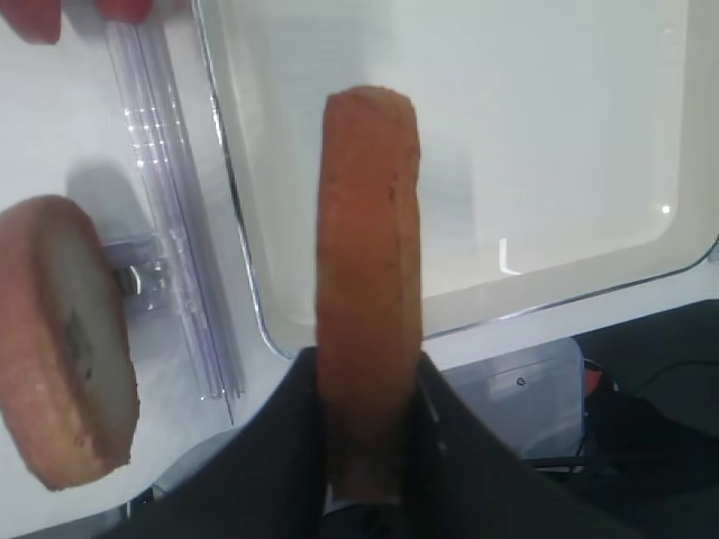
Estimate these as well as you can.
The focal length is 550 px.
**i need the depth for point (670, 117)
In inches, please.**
12

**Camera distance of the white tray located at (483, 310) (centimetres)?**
28

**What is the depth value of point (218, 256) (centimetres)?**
25

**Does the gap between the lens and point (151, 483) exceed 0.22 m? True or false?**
true

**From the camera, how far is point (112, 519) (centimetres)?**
27

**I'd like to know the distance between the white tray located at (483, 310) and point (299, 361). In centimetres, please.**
19

